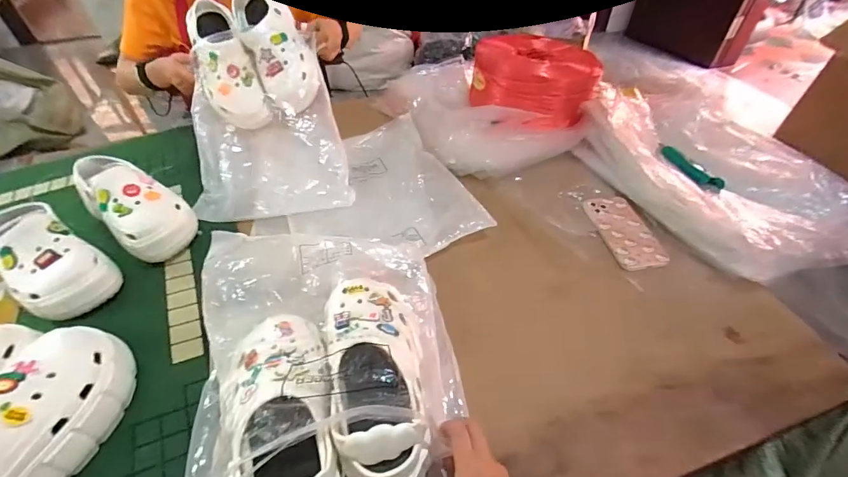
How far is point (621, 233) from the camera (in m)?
0.666
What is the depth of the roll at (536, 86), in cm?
91.8
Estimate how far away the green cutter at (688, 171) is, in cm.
74.2
